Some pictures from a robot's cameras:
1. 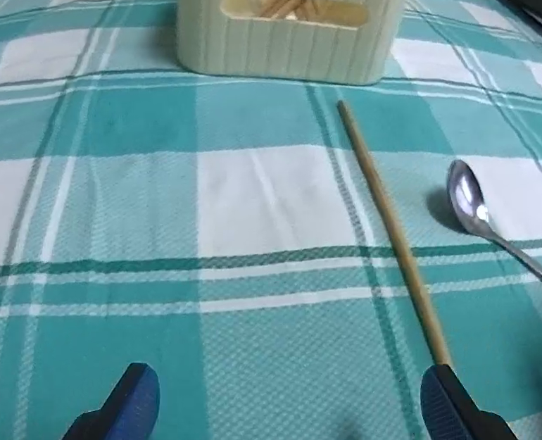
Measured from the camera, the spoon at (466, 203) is 22.1 cm away.
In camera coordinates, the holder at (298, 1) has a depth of 25.9 cm.
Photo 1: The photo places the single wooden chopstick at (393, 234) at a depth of 21.1 cm.
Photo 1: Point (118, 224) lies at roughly 20.2 cm from the camera.
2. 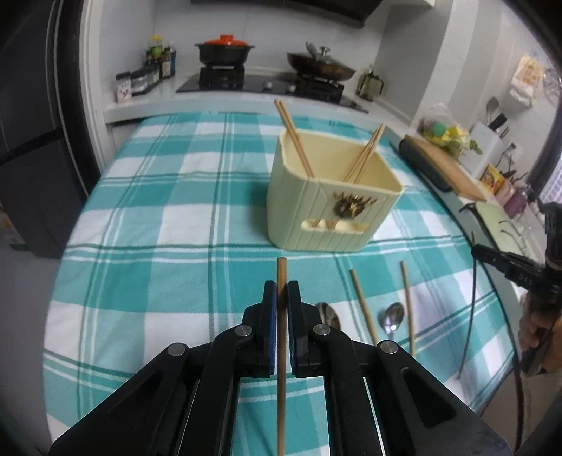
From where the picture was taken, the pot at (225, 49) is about 57.1 cm away.
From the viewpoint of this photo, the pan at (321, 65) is 63.7 cm away.
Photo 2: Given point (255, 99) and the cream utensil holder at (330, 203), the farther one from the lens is point (255, 99).
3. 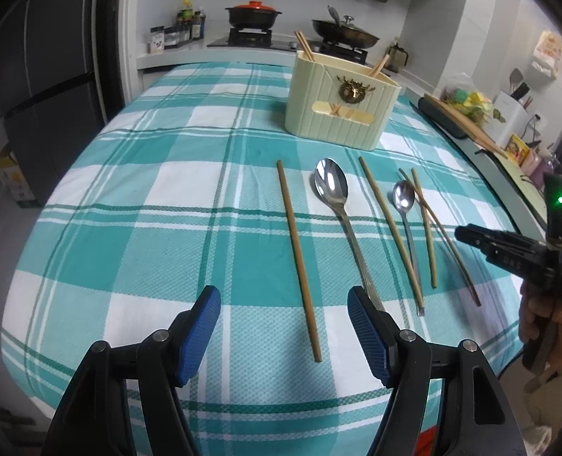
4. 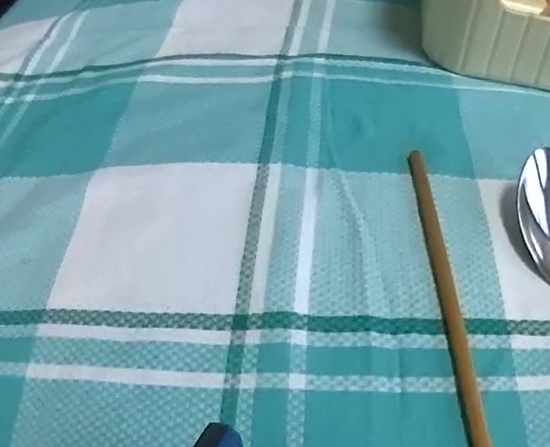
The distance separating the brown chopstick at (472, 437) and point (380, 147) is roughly 13.7 cm.
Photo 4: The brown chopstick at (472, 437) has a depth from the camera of 14.3 cm.
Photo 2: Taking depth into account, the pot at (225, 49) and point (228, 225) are 72.8 cm apart.
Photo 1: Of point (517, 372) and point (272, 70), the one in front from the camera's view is point (517, 372).
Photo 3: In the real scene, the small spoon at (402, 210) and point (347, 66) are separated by 28.0 cm, point to point.
